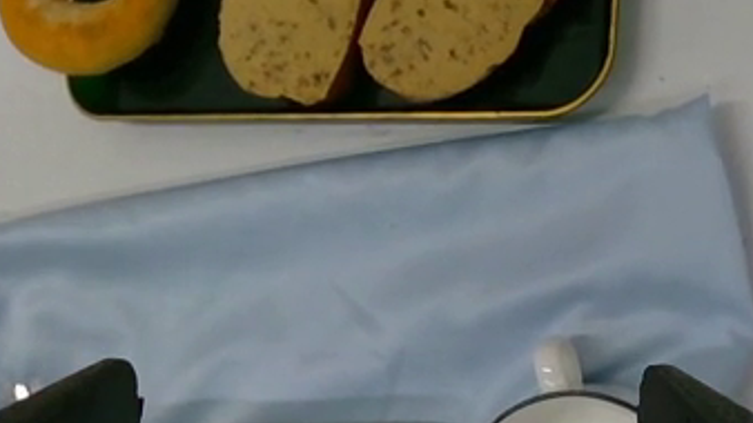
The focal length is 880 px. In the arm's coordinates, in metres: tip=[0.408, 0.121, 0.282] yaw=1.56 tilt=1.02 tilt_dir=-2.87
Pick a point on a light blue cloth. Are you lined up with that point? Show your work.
Light blue cloth: pixel (377, 288)
Going straight down, the gripper lands at: (649, 363)
Error right in the image ~ -0.128 m
Error up in the image ~ 0.036 m
Image right, in the arm's axes = (cos(yaw), sin(yaw)) = (cos(1.56), sin(1.56)) = (0.011, 1.000)
Image up, in the arm's axes = (-sin(yaw), cos(yaw)) = (-1.000, 0.011)
Move = error right * image right + error up * image up = -0.128 * (0.011, 1.000) + 0.036 * (-1.000, 0.011) = (-0.037, -0.128) m
Goal = tip + move = (0.408, 0.121) + (-0.037, -0.128) = (0.371, -0.007) m
Length of the move = sqrt((-0.037)**2 + (-0.128)**2) = 0.133 m
Lined up (within 0.02 m)? 0.133 >= 0.02, so no
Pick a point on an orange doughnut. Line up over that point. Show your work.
Orange doughnut: pixel (59, 32)
Going straight down, the gripper lands at: (649, 363)
Error right in the image ~ -0.293 m
Error up in the image ~ 0.172 m
Image right, in the arm's axes = (cos(yaw), sin(yaw)) = (cos(1.56), sin(1.56)) = (0.011, 1.000)
Image up, in the arm's axes = (-sin(yaw), cos(yaw)) = (-1.000, 0.011)
Move = error right * image right + error up * image up = -0.293 * (0.011, 1.000) + 0.172 * (-1.000, 0.011) = (-0.175, -0.291) m
Goal = tip + move = (0.408, 0.121) + (-0.175, -0.291) = (0.233, -0.170) m
Length of the move = sqrt((-0.175)**2 + (-0.291)**2) = 0.340 m
Lined up before moving (within 0.02 m)? 0.340 >= 0.02, so no
